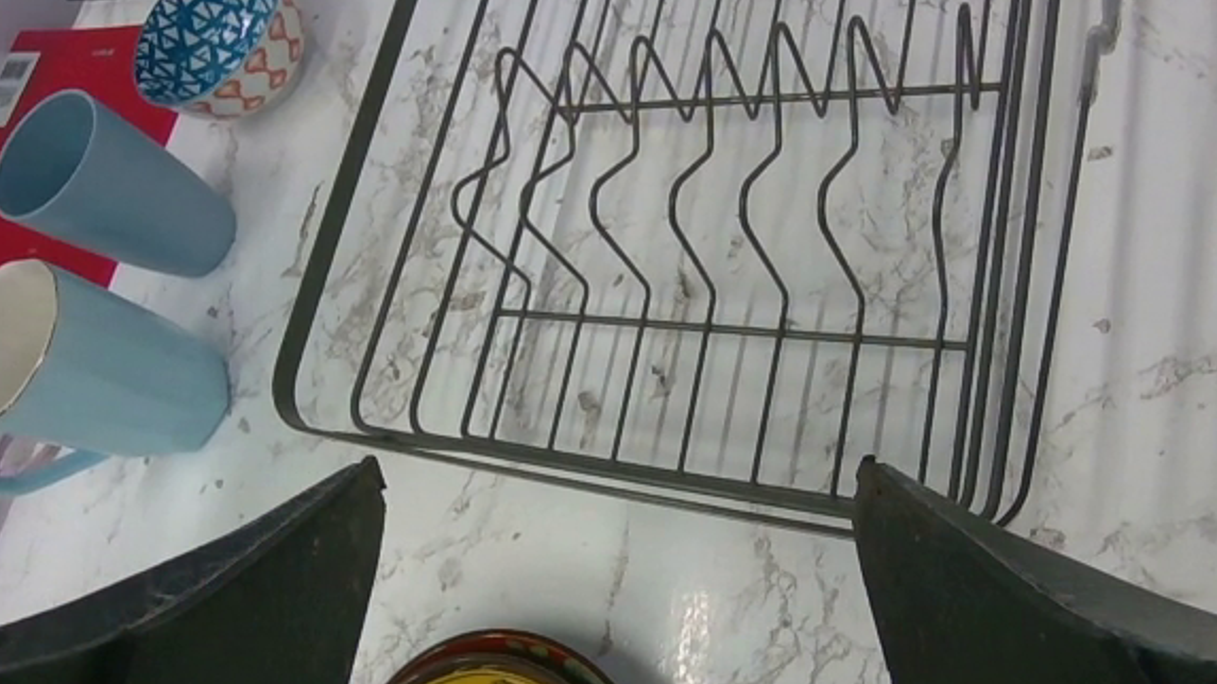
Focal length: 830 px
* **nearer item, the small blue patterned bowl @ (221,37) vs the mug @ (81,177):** the mug
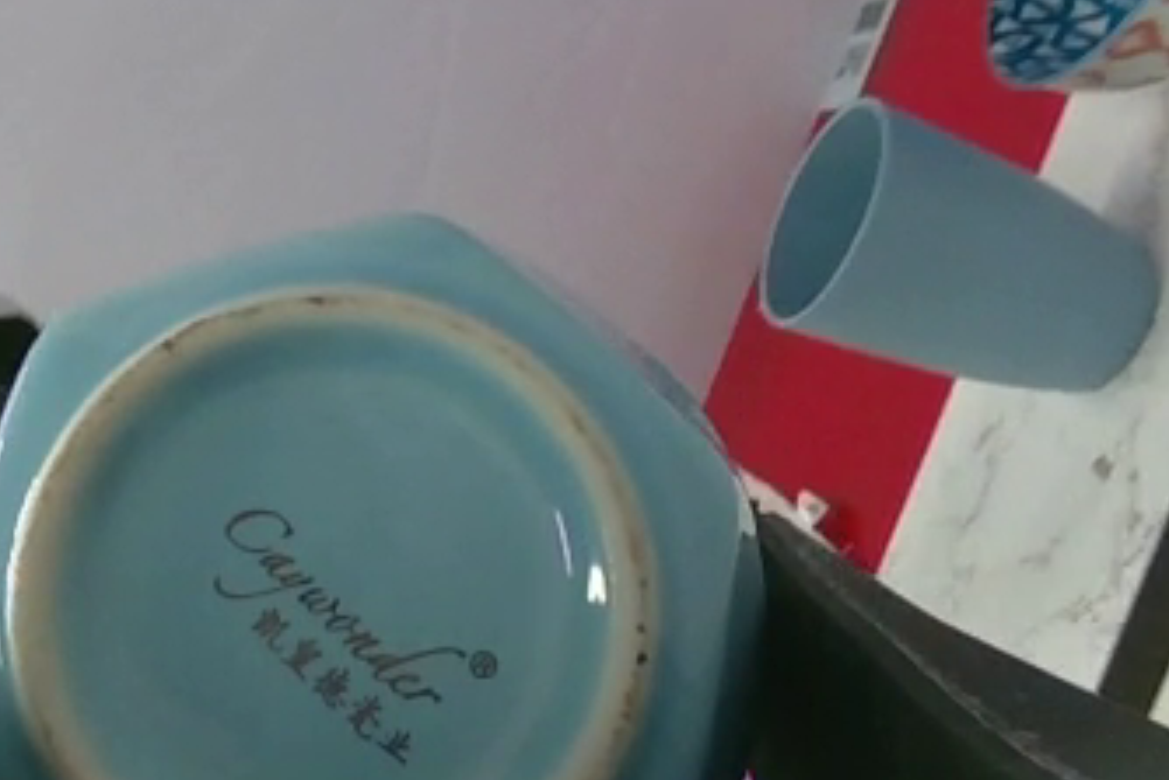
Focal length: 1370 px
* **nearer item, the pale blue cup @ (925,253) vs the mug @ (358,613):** the mug
